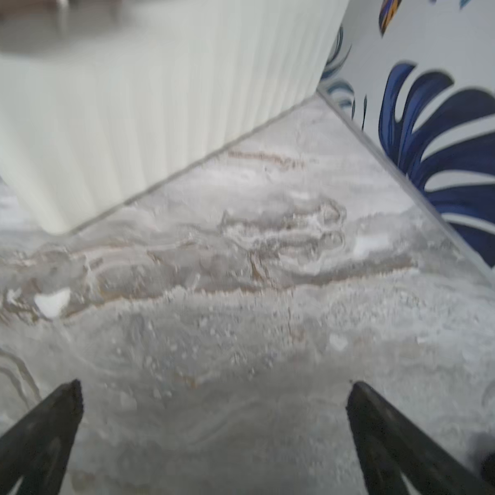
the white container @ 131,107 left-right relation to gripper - Left
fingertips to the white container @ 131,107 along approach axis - 11.9 centimeters
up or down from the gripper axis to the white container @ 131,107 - Up
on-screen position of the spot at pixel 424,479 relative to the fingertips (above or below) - Below
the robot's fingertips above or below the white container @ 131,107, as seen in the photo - Below
